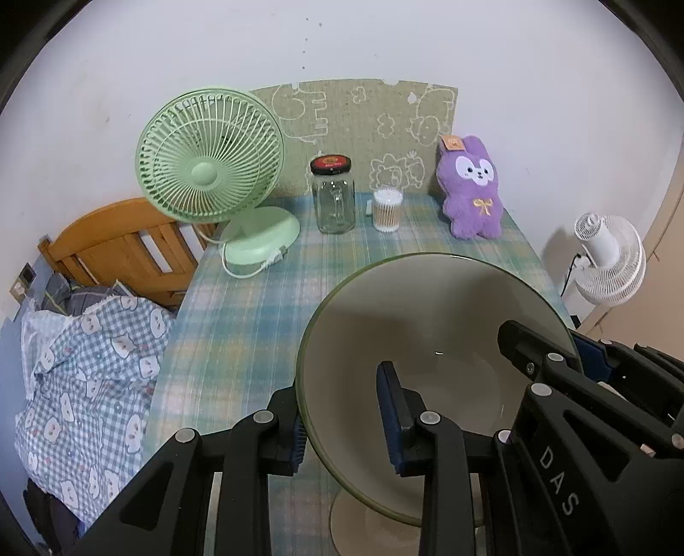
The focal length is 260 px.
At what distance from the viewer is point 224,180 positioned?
0.291m

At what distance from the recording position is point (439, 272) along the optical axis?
0.430ft

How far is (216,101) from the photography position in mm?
218

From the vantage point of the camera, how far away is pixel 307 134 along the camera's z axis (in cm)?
46.0

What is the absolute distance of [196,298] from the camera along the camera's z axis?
0.418 metres

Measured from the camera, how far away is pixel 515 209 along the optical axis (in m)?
0.587

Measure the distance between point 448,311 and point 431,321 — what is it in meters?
0.011

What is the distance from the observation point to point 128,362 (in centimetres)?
54.8

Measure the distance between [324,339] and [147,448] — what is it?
0.362 m

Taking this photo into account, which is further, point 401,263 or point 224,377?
point 224,377

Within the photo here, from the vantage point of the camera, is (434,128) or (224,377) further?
(434,128)

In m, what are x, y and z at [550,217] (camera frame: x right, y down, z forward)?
(0.627, -0.245, 0.592)

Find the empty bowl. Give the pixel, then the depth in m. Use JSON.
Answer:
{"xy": [431, 342], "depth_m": 0.143}

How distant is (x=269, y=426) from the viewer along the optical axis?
0.071 meters

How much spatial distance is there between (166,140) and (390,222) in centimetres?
40.5

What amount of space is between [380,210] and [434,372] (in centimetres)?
38.1

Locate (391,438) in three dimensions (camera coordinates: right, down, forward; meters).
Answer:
(0.015, 0.046, 0.076)

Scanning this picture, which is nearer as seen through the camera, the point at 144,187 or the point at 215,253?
the point at 144,187

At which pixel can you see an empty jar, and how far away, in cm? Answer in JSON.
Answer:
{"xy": [332, 195], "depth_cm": 42.3}
